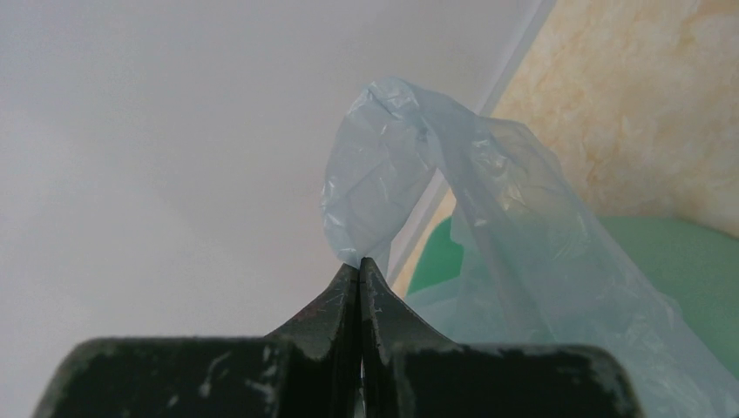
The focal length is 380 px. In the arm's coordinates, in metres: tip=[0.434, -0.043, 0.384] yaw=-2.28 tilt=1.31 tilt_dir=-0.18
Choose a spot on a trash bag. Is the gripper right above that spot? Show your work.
Trash bag: at (550, 286)
Where the gripper would land: (725, 261)
Gap right in the image ~ -0.044 m
Gap up in the image ~ -0.018 m
Image right, in the arm's axes = (cos(yaw), sin(yaw)) = (cos(-2.28), sin(-2.28)) = (-0.651, -0.759)
Image up, in the arm's axes = (-sin(yaw), cos(yaw)) = (0.759, -0.651)
Move = gap right * image right + gap up * image up = -0.044 * (-0.651, -0.759) + (-0.018) * (0.759, -0.651) = (0.015, 0.045) m
Goal = tip + move = (0.434, -0.043) + (0.015, 0.045) = (0.449, 0.002) m
Distance to move = sqrt(0.015**2 + 0.045**2) = 0.047 m
Lined up (within 0.02 m)? 0.047 >= 0.02, so no
